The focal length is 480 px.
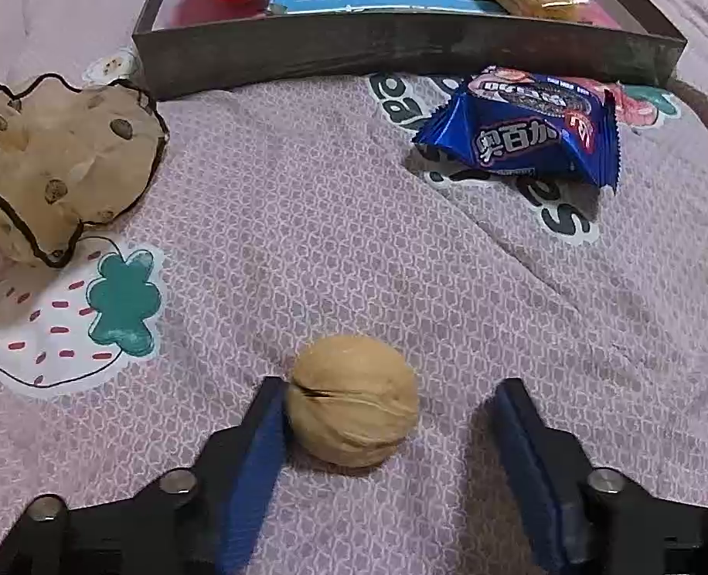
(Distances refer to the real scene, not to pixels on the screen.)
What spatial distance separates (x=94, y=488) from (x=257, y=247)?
0.304 feet

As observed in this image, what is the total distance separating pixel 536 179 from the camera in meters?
0.177

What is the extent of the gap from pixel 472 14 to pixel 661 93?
5.38 inches

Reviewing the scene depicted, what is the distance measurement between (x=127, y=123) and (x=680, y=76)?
0.314 meters

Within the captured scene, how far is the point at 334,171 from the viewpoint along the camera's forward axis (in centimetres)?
17.8

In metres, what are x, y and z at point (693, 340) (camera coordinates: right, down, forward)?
(0.116, 0.020, 0.134)

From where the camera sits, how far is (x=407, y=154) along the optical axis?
18.5 centimetres

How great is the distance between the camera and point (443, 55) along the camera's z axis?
218 mm

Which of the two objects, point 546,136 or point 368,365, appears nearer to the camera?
point 368,365

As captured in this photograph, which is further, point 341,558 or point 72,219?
point 72,219

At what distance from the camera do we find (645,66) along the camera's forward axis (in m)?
0.226

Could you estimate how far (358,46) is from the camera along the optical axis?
0.687 feet

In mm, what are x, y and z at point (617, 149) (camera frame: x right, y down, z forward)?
(107, -56, 169)

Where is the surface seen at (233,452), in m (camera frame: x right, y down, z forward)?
(-0.025, 0.033, 0.091)

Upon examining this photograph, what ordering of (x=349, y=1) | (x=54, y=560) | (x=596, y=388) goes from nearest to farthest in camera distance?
(x=54, y=560), (x=596, y=388), (x=349, y=1)

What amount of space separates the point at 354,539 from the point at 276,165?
135 mm

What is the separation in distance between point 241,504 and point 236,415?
0.151 ft

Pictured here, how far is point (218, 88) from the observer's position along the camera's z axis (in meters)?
0.217

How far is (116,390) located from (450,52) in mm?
209

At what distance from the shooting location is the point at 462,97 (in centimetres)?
17.6

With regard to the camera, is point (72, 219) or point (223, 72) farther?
point (223, 72)

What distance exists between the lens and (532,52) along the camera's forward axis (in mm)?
218

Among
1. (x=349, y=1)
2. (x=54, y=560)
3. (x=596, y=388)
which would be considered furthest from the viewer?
(x=349, y=1)
